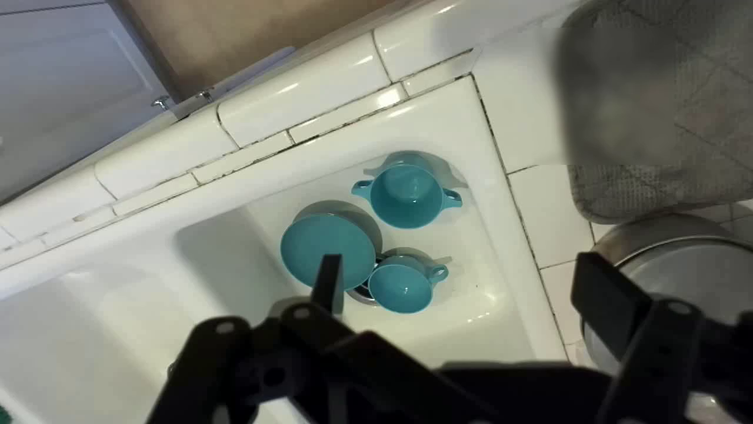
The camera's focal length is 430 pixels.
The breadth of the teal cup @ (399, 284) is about 104 mm.
